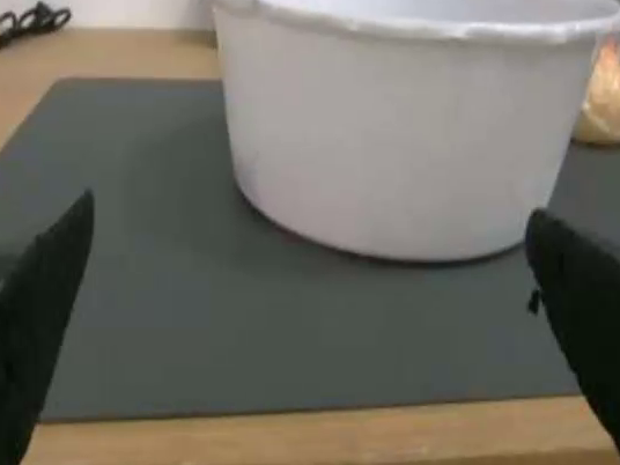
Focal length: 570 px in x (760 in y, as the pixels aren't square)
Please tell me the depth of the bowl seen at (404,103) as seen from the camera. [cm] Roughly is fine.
25 cm
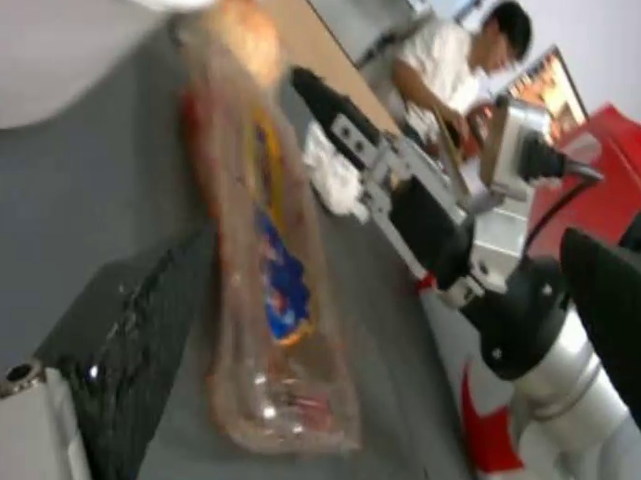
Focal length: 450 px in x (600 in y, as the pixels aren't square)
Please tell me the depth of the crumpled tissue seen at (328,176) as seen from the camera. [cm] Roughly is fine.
44 cm
